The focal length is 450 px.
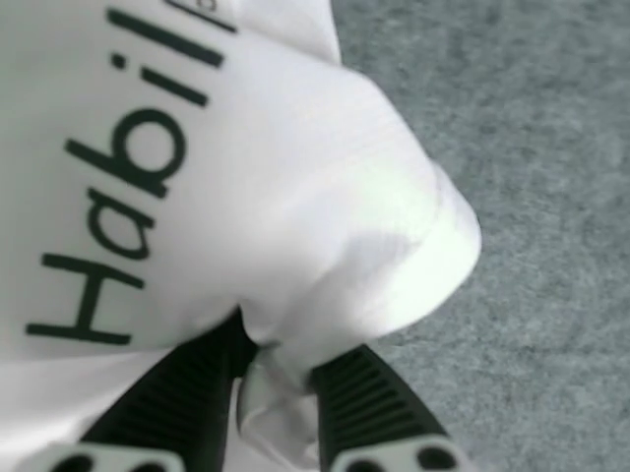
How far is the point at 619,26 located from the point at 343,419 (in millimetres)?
148

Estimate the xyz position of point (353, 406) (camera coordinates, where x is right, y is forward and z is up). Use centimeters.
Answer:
(0.9, 8.9, -3.5)

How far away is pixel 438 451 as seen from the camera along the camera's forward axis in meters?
0.076

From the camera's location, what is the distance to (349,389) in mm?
94

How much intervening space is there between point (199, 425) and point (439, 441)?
0.145ft

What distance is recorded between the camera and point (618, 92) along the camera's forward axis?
146mm

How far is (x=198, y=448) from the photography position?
0.081 m

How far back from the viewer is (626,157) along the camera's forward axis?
0.149 m

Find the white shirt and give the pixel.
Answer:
(245, 178)

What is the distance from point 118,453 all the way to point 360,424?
1.67 inches

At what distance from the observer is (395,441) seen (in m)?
0.080

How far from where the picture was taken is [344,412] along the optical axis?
88 mm

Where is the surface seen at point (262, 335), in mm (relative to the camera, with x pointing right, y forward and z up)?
(-12, 116, -27)

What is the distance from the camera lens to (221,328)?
115 mm
